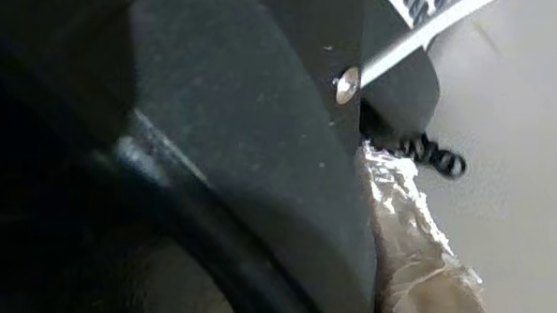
Input: Estimate how far from the lens the spot at (x=547, y=48) is.
(1) 38.5 cm (2) 17.6 cm
Output: (1) 38.5 cm
Input: Quick one: depth of the spot at (x=495, y=223)?
(1) 307.6 cm (2) 75.6 cm (3) 152.5 cm (4) 37.5 cm
Output: (4) 37.5 cm
Input: What's the range from the camera to the spot at (x=542, y=143)?
(1) 64.5 cm (2) 110.9 cm (3) 37.5 cm (4) 190.6 cm
Output: (3) 37.5 cm
Input: How far is the spot at (x=502, y=158) located from the spot at (x=542, y=143)?
(1) 1.4 cm (2) 2.5 cm
Output: (2) 2.5 cm
Input: What distance separates the spot at (x=502, y=158) from the camera?
(1) 18.2 cm (2) 55.7 cm (3) 38.4 cm (4) 26.4 cm
Output: (3) 38.4 cm
Input: Camera distance of the spot at (x=484, y=206)?
(1) 252.7 cm (2) 71.5 cm (3) 134.5 cm (4) 38.1 cm
Output: (4) 38.1 cm
